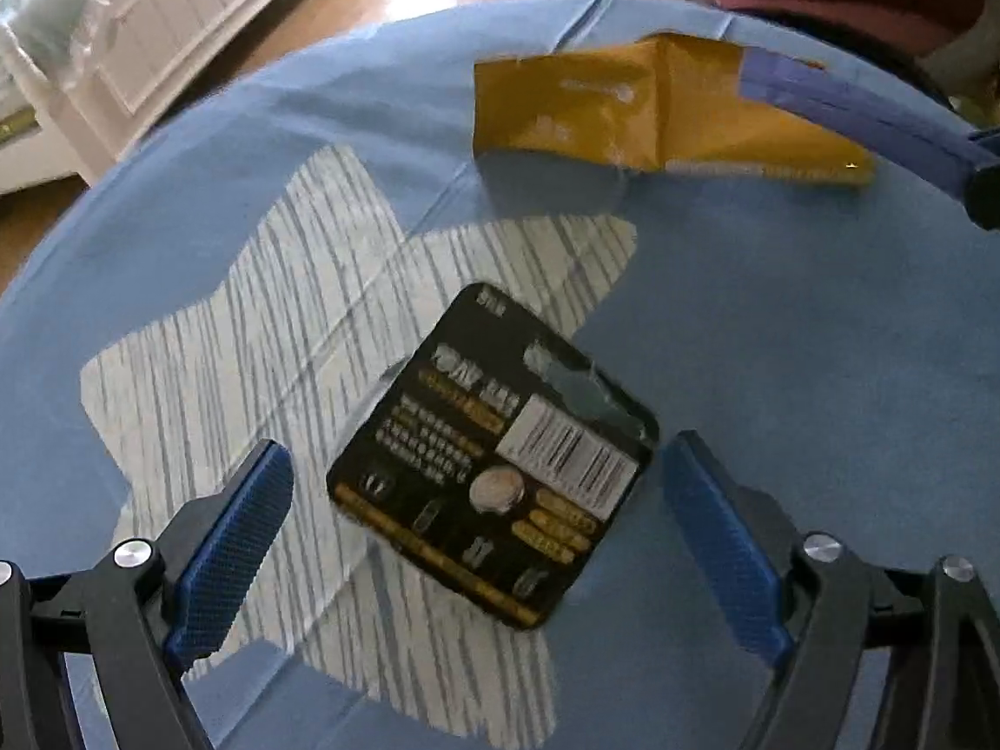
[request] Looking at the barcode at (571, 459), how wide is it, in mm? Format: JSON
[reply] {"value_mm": 16}
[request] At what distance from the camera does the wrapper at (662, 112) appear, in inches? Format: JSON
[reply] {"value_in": 5.7}
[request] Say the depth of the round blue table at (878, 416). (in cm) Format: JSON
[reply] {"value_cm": 10.6}
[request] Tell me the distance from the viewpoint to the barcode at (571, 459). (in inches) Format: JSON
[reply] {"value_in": 4.5}
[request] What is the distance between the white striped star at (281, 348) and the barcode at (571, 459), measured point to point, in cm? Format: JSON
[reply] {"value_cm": 9.7}
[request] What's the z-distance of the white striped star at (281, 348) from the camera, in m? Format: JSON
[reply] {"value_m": 0.161}
